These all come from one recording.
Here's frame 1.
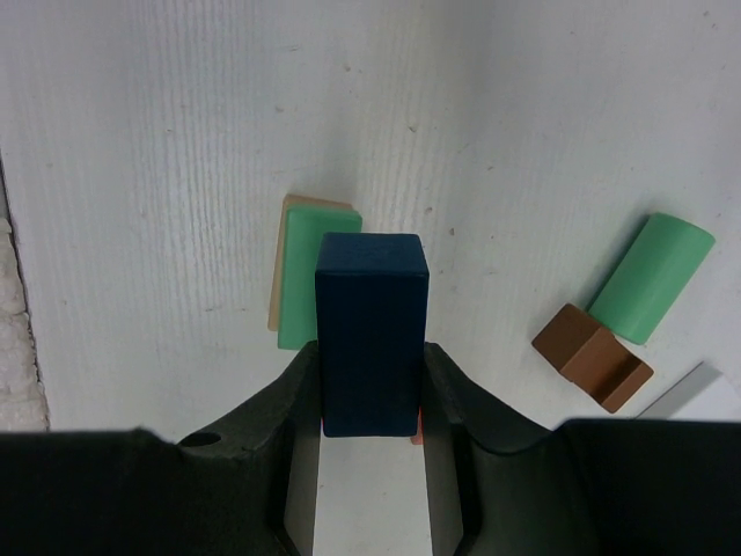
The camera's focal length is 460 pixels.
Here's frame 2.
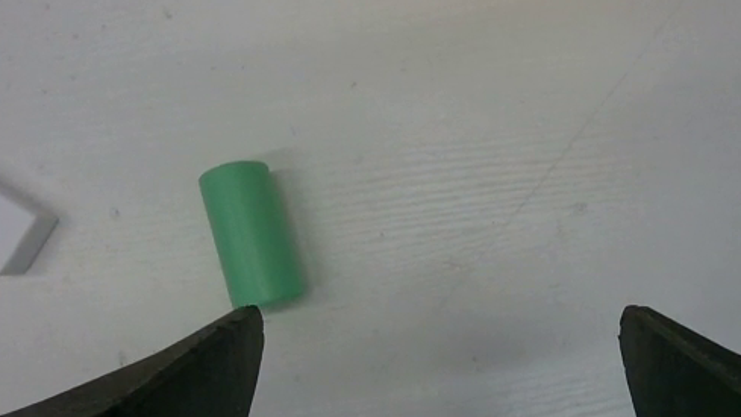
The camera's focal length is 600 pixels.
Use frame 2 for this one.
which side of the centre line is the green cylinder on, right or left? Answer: Left.
